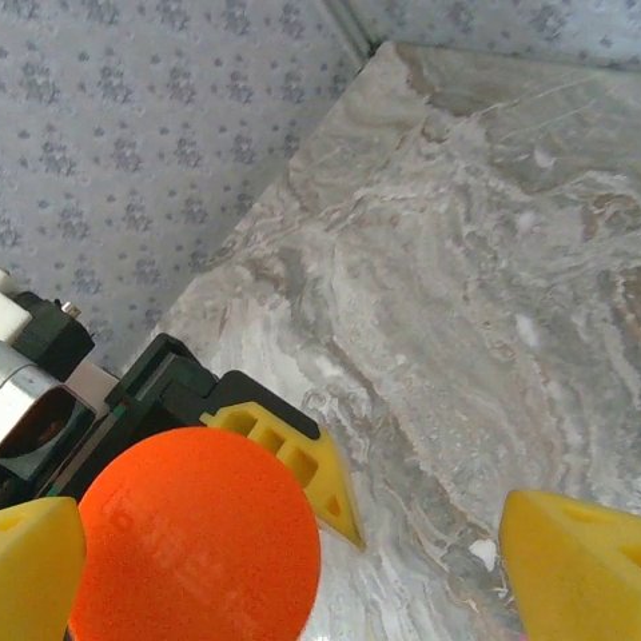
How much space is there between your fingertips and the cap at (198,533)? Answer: That's about 1.9 cm.
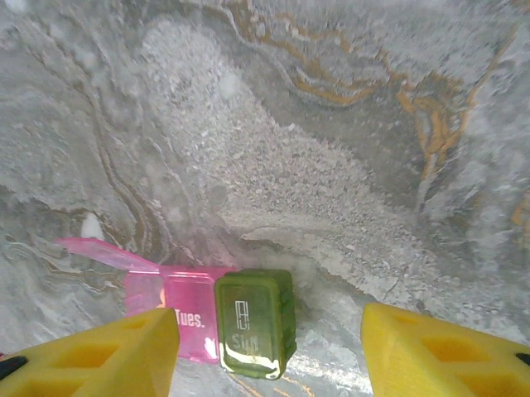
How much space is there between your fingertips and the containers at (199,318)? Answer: That's about 6.0 cm.
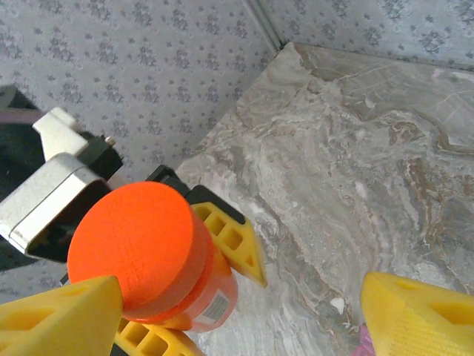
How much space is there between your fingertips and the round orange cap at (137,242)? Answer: That's about 3.9 cm.
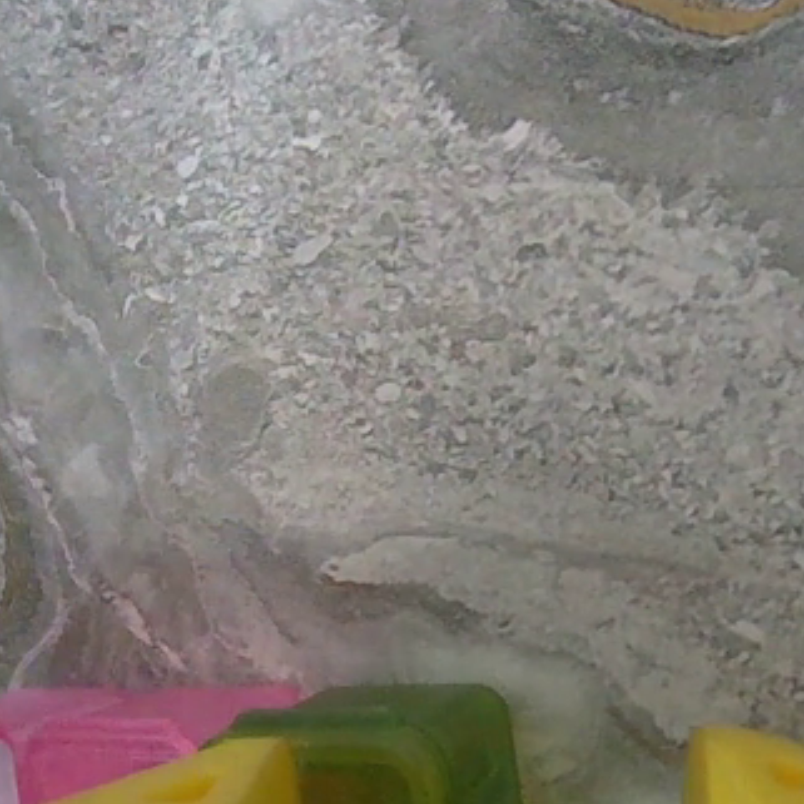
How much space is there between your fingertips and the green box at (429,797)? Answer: That's about 0.6 cm.
